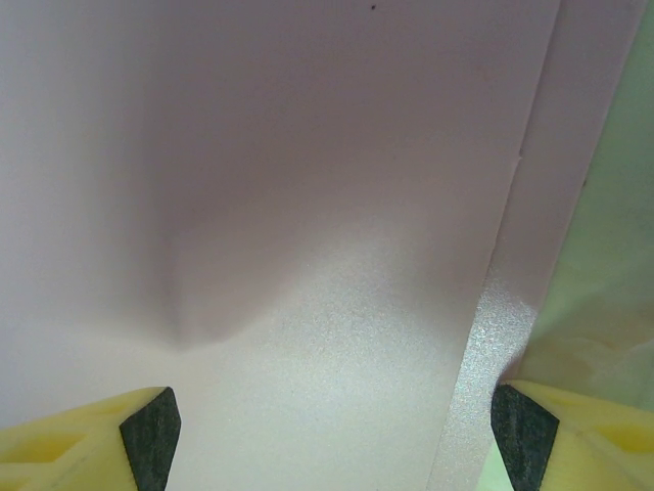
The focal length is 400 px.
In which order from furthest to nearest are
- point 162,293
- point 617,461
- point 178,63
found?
1. point 162,293
2. point 178,63
3. point 617,461

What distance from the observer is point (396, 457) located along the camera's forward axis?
0.109 m

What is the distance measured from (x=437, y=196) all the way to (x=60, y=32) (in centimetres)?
9.3

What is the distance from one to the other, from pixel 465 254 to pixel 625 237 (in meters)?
0.027

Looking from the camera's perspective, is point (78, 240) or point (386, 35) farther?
point (78, 240)

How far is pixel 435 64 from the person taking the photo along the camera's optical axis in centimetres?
6.8

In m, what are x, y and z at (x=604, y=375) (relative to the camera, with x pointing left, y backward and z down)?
(-0.055, -0.079, 0.026)

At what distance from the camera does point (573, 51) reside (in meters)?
0.061

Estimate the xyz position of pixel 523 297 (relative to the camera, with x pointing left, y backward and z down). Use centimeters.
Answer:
(-3.9, -7.9, 1.0)

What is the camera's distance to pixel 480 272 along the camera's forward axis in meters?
0.080

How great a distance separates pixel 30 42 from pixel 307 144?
7.4 centimetres

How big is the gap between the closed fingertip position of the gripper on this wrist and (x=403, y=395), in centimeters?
1.8

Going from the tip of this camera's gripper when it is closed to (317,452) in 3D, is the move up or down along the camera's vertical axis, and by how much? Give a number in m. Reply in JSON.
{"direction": "down", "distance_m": 0.026}

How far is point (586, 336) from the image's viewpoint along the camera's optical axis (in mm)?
77

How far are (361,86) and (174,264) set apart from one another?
68 millimetres

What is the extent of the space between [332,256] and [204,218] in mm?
34

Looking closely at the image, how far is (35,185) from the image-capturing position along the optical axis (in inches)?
4.49

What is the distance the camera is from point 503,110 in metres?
0.068

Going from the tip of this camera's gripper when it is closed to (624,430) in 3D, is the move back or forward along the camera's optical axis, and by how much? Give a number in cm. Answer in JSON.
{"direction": "back", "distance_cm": 2.3}

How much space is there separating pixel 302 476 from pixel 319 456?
0.013m

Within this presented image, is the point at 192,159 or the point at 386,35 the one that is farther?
the point at 192,159

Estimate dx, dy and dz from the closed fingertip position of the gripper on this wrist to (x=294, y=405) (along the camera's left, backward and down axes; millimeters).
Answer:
(12, -21, 9)

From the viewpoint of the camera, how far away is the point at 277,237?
0.092 metres

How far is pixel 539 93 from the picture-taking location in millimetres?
65

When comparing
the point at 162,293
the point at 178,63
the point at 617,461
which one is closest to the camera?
the point at 617,461

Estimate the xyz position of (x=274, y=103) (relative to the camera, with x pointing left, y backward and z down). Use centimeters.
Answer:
(1.1, -8.0, -2.8)
